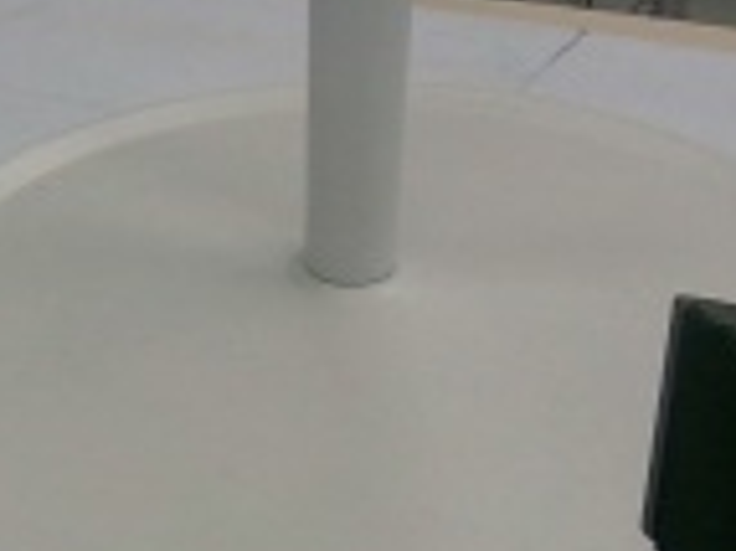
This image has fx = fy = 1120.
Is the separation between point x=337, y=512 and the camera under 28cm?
Yes.
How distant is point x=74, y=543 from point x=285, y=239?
10cm.
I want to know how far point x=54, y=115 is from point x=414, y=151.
12cm.
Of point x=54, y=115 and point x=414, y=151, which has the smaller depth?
Point x=414, y=151.
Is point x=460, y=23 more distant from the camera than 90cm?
No.
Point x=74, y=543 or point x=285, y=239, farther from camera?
Point x=285, y=239.
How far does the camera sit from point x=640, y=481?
19cm.
